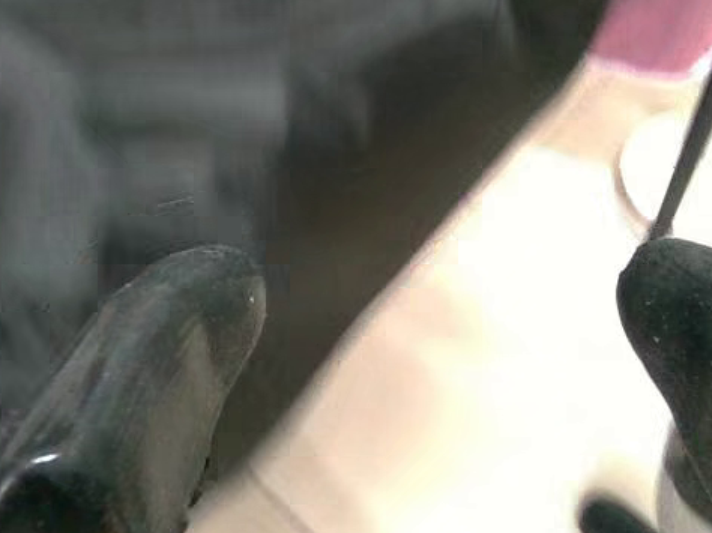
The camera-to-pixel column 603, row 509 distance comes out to 661 mm.
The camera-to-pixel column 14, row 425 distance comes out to 61 mm.
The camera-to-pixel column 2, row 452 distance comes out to 59 mm.
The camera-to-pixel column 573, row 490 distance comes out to 680 mm.
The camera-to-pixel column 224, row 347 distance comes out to 85 mm.
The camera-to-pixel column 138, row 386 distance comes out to 67 mm.
